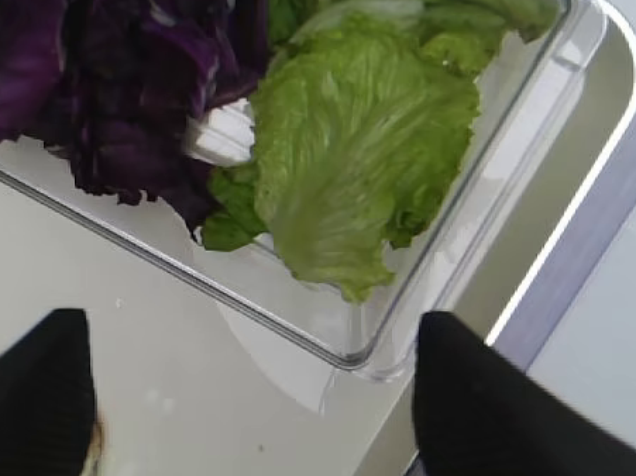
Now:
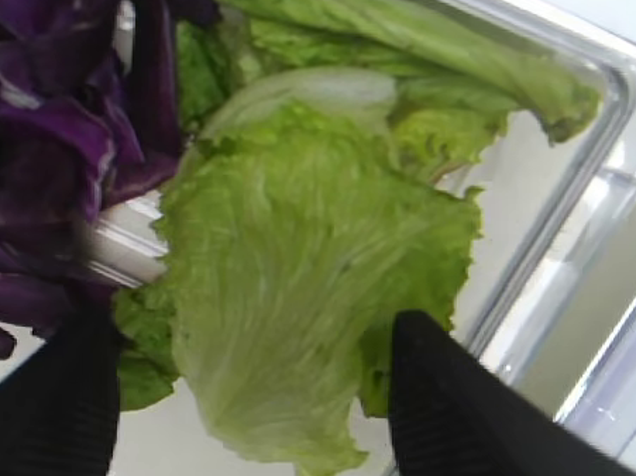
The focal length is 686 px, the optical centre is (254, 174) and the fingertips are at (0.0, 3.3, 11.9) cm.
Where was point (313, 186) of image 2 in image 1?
[366, 70]
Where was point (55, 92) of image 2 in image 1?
[186, 15]
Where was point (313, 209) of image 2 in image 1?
[365, 85]
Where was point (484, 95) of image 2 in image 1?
[482, 15]
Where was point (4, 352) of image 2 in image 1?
[134, 201]
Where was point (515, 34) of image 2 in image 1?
out of view
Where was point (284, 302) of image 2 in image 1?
[342, 150]
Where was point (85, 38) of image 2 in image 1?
out of view
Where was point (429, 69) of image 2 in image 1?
out of view
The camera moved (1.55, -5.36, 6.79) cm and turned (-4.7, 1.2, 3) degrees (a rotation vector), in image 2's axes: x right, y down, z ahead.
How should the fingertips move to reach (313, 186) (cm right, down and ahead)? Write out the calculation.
Same point in image 1: (366, 70)
Lens distortion: small
Corrected for the turn = (366, 70) rotated by (4.7, -1.2, -3) degrees = (346, 7)
Disparity in y = 7 - 186 = -179 px
Pixels from centre = 7 - 174 = -167 px
Depth = (focal length × move down - pixels from centre × move ahead) / disparity = (686 × (-5.36) - (-167) × 6.79) / (-179) = (-3676.96 - (-1133.93)) / (-179) = -2543.03 / (-179) = 14.2 cm
Right of the camera = (x - centre x) × depth / focal length = (313 - 254) × 14.2 / 686 = 1.2 cm
Down from the camera = (y - centre y) × depth / focal length = (186 - 174) × 14.2 / 686 = 0.2 cm
Offset = (right, down, depth) - fingertips = (1.2, 0.2, 14.2) - (0.0, 3.3, 11.9) = (1.2, -3.1, 2.3) cm
Between the fingers? no
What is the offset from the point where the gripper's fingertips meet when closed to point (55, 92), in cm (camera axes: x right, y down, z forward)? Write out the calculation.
Same point in image 1: (186, 15)
Lens distortion: small
Corrected for the turn = (186, 15) rotated by (4.7, -1.2, -3) degrees = (160, -42)
Disparity in y = -42 - 92 = -134 px
Pixels from centre = -42 - 174 = -216 px
Depth = (focal length × move down - pixels from centre × move ahead) / disparity = (686 × (-5.36) - (-216) × 6.79) / (-134) = (-3676.96 - (-1466.64)) / (-134) = -2210.32 / (-134) = 16.5 cm
Right of the camera = (x - centre x) × depth / focal length = (55 - 254) × 16.5 / 686 = -4.8 cm
Down from the camera = (y - centre y) × depth / focal length = (92 - 174) × 16.5 / 686 = -2.0 cm
Offset = (right, down, depth) - fingertips = (-4.8, -2.0, 16.5) - (0.0, 3.3, 11.9) = (-4.8, -5.3, 4.6) cm
Between the fingers? no
